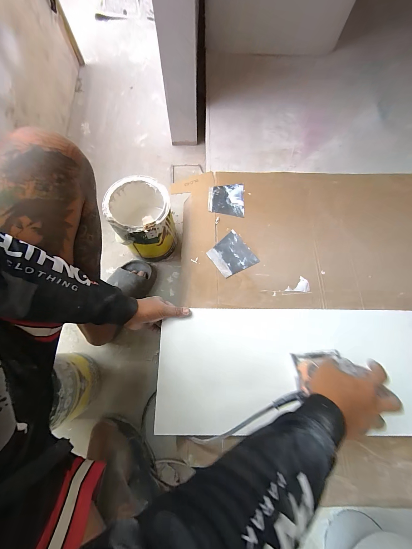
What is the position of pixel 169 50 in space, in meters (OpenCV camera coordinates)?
(-0.101, -0.624, 0.603)

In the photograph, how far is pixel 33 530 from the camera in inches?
9.55

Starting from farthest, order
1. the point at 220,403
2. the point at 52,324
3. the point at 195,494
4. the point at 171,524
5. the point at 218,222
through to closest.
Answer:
the point at 218,222 → the point at 220,403 → the point at 52,324 → the point at 195,494 → the point at 171,524

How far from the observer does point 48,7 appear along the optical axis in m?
0.79

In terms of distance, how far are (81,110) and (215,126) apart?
0.63 metres

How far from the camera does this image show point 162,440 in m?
0.54

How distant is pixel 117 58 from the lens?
1033mm

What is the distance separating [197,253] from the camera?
0.57m

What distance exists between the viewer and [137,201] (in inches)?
26.76

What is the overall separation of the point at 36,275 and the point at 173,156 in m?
0.74

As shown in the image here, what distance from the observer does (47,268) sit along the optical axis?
0.30 metres

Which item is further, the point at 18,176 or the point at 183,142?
the point at 183,142

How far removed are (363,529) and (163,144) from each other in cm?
118.2

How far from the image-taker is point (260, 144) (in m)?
0.71

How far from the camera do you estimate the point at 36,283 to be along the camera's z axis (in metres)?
0.29

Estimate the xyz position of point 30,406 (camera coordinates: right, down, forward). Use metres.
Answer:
(-0.258, 0.195, 0.319)

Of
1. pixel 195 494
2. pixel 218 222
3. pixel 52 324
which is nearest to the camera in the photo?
pixel 195 494

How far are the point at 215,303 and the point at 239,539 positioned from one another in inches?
14.96

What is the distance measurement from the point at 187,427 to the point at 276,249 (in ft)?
1.49

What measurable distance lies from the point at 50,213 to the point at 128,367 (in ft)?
1.51

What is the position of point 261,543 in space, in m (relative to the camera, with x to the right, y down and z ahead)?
(0.042, 0.206, 0.165)

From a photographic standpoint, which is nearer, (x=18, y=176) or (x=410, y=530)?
(x=18, y=176)
